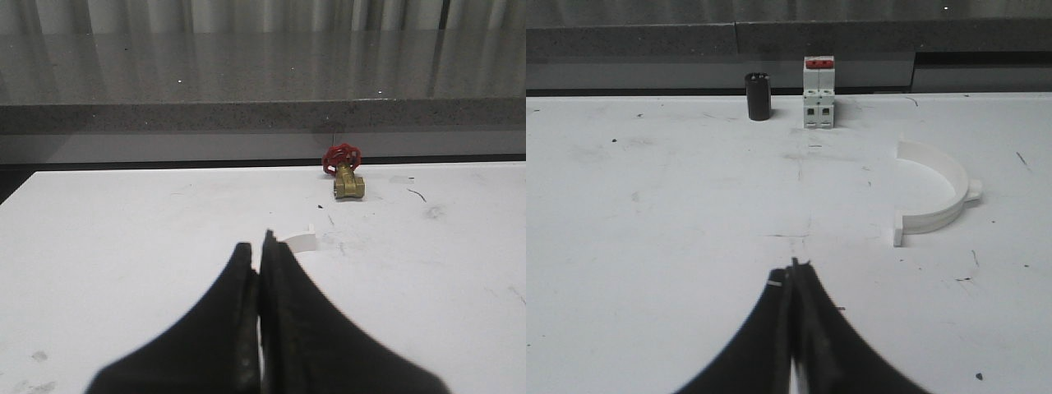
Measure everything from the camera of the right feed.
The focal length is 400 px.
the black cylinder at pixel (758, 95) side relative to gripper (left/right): left
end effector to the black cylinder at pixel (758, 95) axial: 38.9 centimetres
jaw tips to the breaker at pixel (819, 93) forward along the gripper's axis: 36.5 centimetres
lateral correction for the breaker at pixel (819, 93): right
